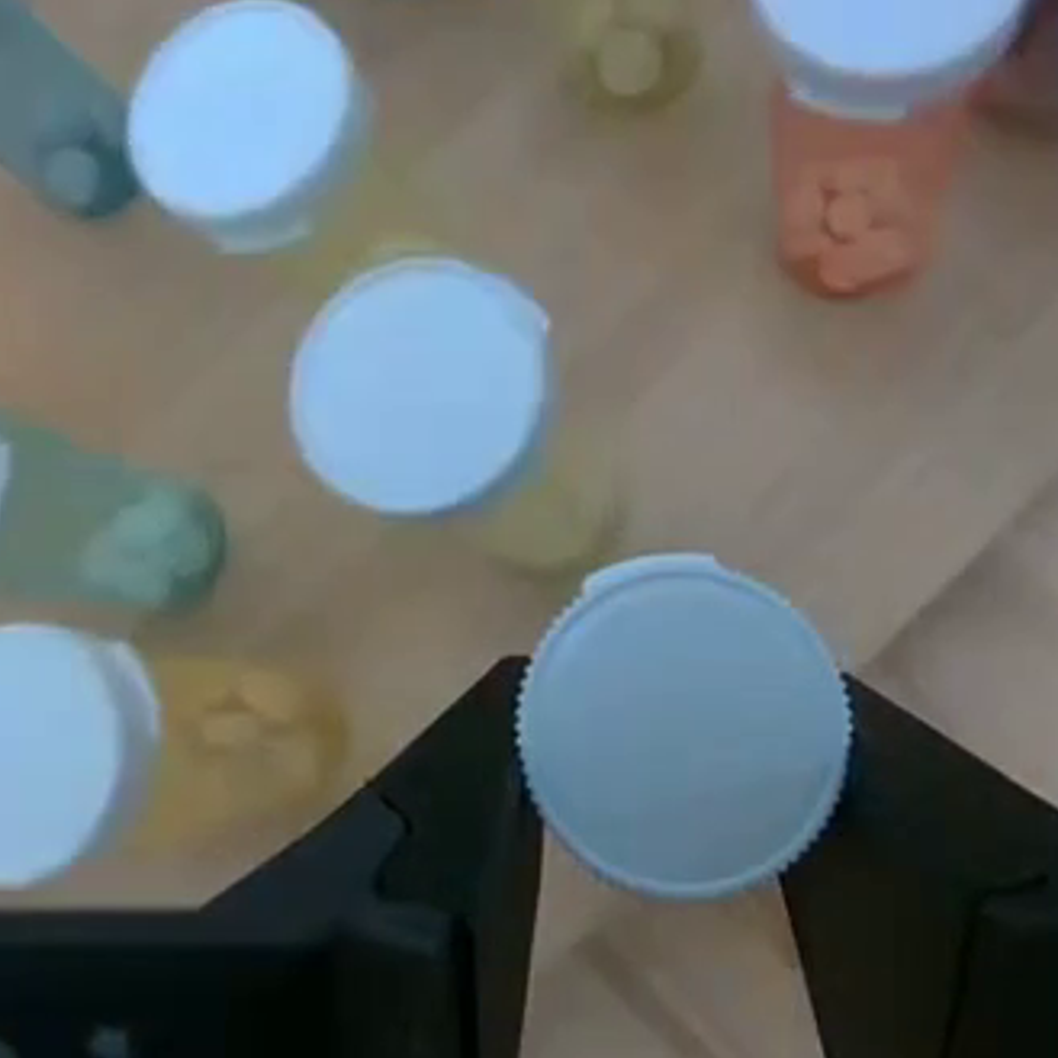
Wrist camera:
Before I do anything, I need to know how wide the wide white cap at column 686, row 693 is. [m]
0.026
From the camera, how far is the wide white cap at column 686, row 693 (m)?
0.083
